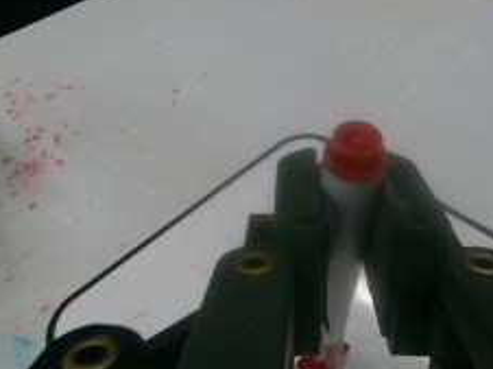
Prompt: What width must the gripper clear to close on the red cap in cm? Say it as you would aloud.
Response: One centimetre.

Prompt: Tell me how far into the scene the white marker sits, measured from the camera. [cm] Say it as you would aloud.
Response: Ten centimetres.

